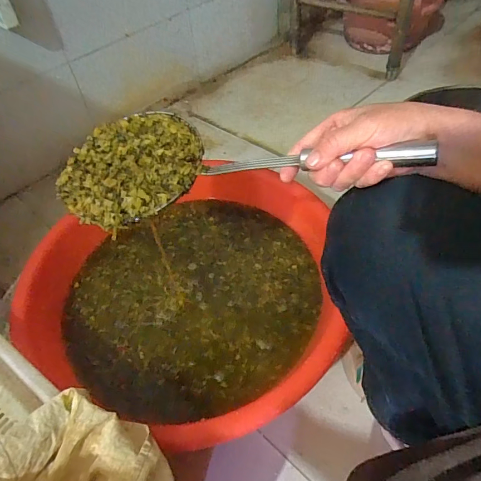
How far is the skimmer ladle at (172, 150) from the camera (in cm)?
40.8
